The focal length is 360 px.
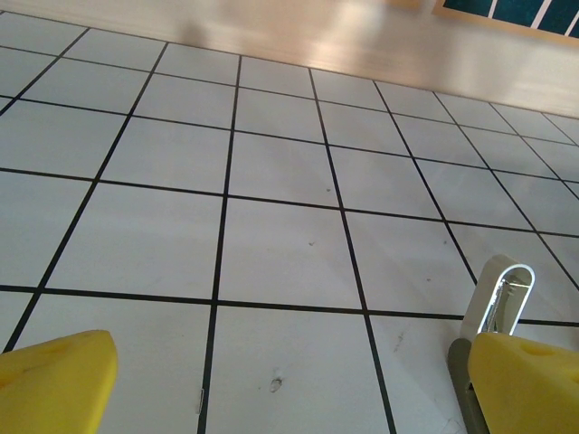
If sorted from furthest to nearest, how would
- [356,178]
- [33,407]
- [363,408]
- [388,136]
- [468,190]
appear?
[388,136], [468,190], [356,178], [363,408], [33,407]

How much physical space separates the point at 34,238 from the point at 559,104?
2.435 ft

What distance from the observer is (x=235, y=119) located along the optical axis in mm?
379

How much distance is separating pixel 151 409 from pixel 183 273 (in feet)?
0.270

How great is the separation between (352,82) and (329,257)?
340 mm

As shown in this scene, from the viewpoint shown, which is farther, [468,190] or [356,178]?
[468,190]

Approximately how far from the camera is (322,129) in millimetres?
403

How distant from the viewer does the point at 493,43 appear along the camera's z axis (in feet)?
1.695

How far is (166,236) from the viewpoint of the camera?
250 mm

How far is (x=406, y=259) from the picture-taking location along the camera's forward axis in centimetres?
28.2

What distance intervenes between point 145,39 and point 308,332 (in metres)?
0.450

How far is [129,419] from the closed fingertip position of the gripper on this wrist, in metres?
0.123

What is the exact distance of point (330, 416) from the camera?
188 millimetres

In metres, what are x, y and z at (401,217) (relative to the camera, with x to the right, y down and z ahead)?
(0.101, -0.001, 0.319)

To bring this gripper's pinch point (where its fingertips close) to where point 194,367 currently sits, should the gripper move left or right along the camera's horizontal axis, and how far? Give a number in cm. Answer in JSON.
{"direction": "left", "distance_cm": 5.1}

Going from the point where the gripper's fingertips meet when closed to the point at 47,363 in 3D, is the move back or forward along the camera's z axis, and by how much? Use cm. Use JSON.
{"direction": "back", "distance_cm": 2.1}

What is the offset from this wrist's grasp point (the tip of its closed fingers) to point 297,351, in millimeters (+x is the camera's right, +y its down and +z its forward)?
(4, 44, 116)

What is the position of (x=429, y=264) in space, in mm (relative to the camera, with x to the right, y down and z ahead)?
(113, 36, 284)

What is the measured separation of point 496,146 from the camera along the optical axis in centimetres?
46.6

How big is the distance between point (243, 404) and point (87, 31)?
1.638 ft

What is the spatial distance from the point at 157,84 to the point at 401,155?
0.927 feet

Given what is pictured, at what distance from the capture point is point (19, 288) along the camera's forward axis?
20.2cm

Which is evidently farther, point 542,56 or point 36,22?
point 542,56

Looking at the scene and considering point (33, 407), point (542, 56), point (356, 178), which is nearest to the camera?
point (33, 407)

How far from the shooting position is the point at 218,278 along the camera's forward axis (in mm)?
235

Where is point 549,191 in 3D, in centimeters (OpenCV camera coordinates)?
(30.2, -3.2, 40.8)

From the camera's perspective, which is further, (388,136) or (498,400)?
(388,136)
